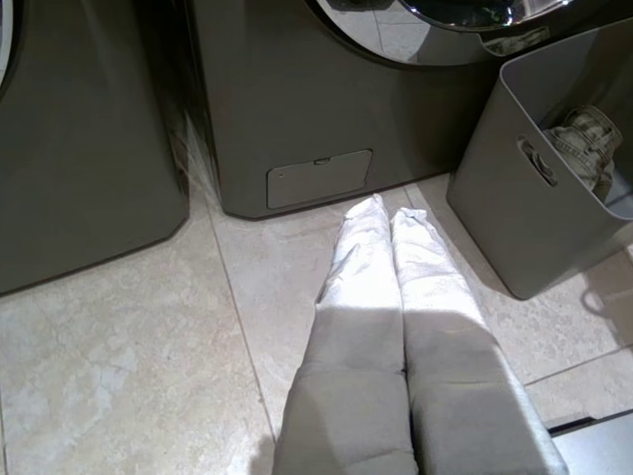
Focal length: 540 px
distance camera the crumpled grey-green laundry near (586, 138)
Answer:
Its depth is about 80.8 cm.
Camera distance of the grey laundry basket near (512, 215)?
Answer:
Roughly 75.6 cm.
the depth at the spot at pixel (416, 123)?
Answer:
Depth: 77.5 cm.
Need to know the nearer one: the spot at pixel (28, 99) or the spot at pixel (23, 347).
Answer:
That would be the spot at pixel (28, 99).
